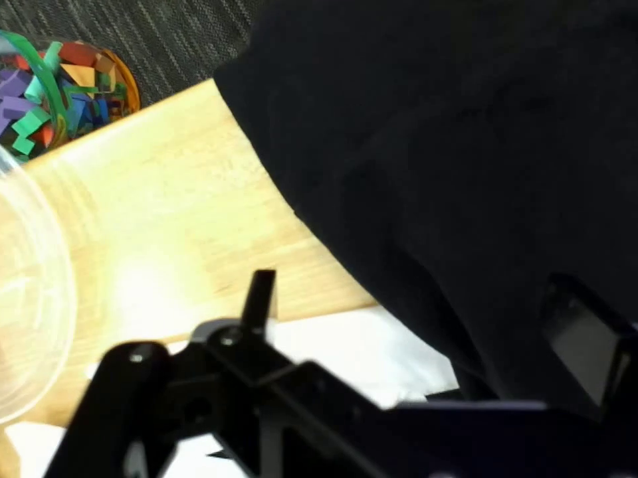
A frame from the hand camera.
depth of the black T-shirt at 496,165 = 187 mm
nearest pick (the point at 583,117, the point at 173,157) = The point at 583,117
more distant of the point at 185,384 / the point at 619,278 = The point at 619,278
the point at 591,72 depth value = 179 mm
true distance the point at 619,278 to the black T-shirt at 496,165 = 62 mm
the point at 46,311 z distance from camera = 280 mm
viewer distance to the point at 80,436 = 83 mm
